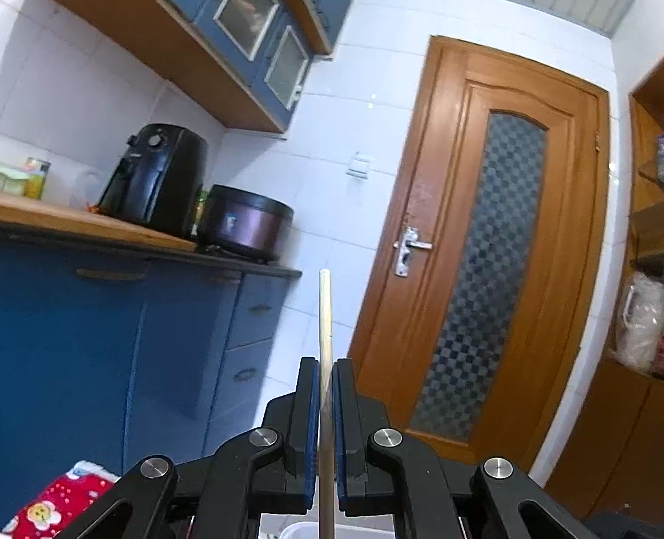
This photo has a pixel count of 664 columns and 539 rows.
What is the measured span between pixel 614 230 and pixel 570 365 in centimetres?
57.1

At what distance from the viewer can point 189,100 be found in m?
1.170

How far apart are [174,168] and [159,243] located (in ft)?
1.022

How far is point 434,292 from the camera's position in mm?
1223

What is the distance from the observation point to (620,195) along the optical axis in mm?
1055

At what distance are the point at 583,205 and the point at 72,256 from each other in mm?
1555

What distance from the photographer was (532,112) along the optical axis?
117.5cm

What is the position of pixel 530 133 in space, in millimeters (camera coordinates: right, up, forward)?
(795, 550, 1179)

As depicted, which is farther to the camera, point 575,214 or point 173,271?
point 575,214

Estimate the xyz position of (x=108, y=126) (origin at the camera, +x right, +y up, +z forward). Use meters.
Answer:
(-0.683, 0.442, 0.862)

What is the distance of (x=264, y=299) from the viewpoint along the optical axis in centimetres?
115.4

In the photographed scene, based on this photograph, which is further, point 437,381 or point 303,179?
point 303,179

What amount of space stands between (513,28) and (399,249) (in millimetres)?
1235

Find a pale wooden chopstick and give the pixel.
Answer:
(325, 319)

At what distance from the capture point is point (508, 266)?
1181mm

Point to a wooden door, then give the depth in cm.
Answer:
(485,251), 120.1 cm

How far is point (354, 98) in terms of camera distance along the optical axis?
1351 millimetres

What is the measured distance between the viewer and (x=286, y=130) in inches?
54.87
